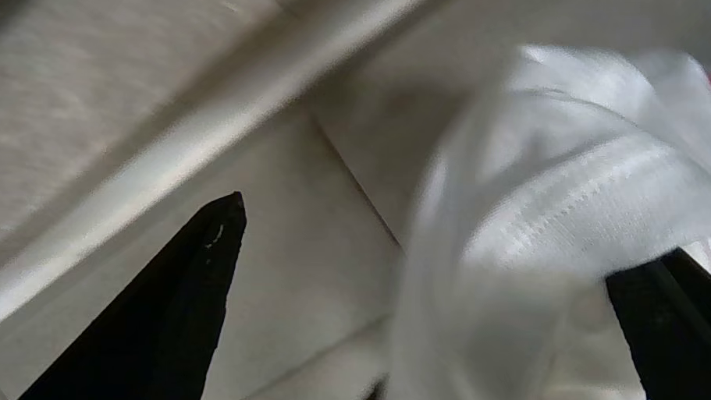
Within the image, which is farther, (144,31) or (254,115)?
(254,115)

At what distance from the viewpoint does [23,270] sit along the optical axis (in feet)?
1.737

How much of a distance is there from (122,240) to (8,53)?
0.324 meters

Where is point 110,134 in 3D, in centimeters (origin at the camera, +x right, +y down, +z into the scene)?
(-14.8, -3.9, 31.3)

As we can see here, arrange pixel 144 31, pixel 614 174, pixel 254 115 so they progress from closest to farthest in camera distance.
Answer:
pixel 614 174 < pixel 144 31 < pixel 254 115

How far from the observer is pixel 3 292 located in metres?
0.550

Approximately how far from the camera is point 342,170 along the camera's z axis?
0.577 metres

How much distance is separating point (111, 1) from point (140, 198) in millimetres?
270

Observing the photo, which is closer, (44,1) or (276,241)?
(44,1)

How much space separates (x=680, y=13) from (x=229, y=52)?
17.36 inches

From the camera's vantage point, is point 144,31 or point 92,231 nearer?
point 144,31

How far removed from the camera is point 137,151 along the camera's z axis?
13.54 inches

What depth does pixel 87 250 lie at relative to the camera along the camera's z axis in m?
0.556

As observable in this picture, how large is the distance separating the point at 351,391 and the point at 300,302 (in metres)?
0.125

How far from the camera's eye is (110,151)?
0.322m

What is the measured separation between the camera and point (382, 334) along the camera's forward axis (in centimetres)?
58.8

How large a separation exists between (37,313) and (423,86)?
1.843 ft

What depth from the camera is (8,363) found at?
694 mm

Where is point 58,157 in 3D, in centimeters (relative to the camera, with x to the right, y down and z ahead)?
(-18.4, -2.6, 32.1)

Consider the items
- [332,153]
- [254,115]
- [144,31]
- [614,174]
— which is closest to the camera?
[614,174]

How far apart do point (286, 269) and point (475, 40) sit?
1.078 ft

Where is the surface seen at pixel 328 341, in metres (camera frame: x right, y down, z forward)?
(-0.033, 0.170, 0.601)

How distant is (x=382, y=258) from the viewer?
0.579m
